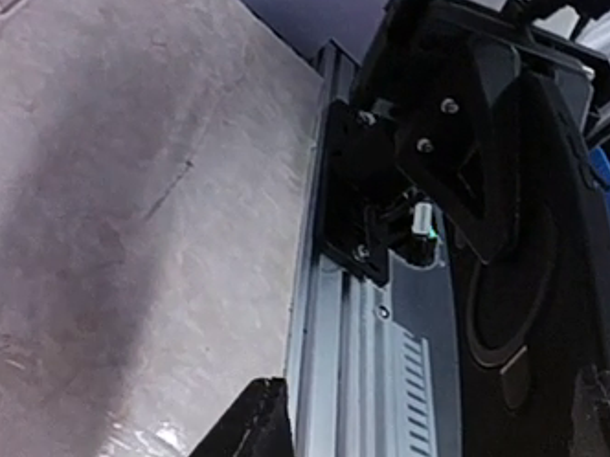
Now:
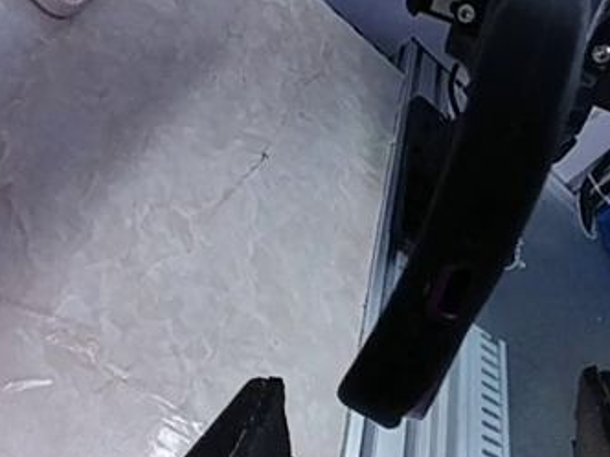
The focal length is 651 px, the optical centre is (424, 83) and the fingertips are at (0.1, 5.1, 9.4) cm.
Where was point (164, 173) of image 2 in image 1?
[93, 186]
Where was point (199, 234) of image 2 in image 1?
[130, 245]
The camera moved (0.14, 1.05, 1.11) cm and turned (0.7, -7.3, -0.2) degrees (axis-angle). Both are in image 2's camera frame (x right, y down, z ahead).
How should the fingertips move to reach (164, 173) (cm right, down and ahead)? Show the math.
Same point in image 1: (93, 186)
Lens distortion: too large to triangulate
Depth by eye ≈ 32.1 cm
Right of the camera ≈ -13.6 cm
Down from the camera ≈ 4.7 cm
From the fingertips = (right, down, depth) − fingertips = (-13.6, 4.7, 32.1) − (0.1, 5.1, 9.4) = (-13.7, -0.4, 22.7) cm
Would closing now pinch that exact spot? no
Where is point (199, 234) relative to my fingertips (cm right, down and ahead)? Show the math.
Same point in image 1: (130, 245)
Lens distortion: too large to triangulate
Depth by eye ≈ 31.3 cm
Right of the camera ≈ -11.5 cm
Down from the camera ≈ 7.7 cm
From the fingertips = (right, down, depth) − fingertips = (-11.5, 7.7, 31.3) − (0.1, 5.1, 9.4) = (-11.6, 2.6, 21.9) cm
Would closing now pinch that exact spot? no
